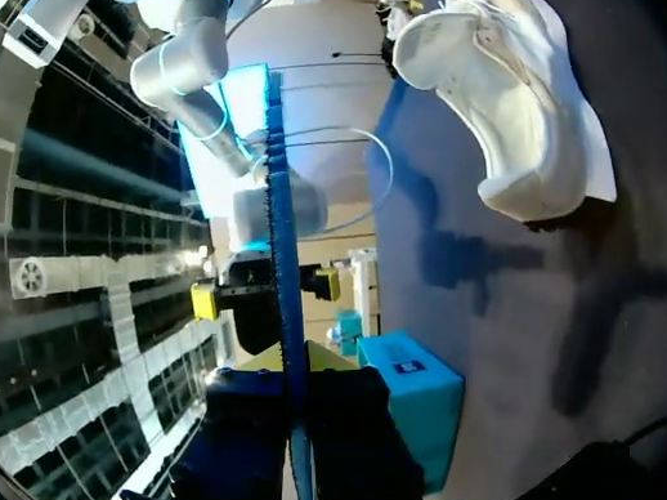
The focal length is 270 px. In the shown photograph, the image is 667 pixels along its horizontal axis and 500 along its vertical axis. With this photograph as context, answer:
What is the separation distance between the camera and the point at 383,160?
828mm

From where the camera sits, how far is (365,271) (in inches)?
75.92

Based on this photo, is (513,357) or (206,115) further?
(206,115)

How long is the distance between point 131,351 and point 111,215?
265.0cm

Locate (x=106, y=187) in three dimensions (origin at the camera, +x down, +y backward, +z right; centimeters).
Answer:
(-113.9, -368.1, -421.3)

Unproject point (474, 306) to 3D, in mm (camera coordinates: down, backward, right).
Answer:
(88, -379, 221)

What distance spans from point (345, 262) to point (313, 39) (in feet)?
6.753

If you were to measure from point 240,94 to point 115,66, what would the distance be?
4575mm

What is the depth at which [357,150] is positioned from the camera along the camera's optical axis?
216.0cm

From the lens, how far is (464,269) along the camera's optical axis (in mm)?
408

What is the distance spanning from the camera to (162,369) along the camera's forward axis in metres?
4.592

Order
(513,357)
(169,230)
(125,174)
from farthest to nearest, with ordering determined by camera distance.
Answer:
1. (169,230)
2. (125,174)
3. (513,357)

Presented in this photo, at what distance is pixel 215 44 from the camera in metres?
0.344

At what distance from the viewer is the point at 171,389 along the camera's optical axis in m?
4.703

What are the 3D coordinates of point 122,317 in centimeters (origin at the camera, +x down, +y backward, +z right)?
(133.7, -384.2, -385.2)

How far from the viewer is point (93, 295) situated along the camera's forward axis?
3.377 metres

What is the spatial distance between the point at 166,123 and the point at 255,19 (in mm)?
4809

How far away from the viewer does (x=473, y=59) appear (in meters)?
0.178

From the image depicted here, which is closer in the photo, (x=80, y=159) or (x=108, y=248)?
(x=80, y=159)

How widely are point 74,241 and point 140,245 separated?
167.7cm

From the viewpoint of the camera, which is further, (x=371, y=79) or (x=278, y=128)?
(x=371, y=79)

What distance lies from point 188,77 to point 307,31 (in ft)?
7.756

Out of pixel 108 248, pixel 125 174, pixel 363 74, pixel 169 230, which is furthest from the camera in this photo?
pixel 169 230
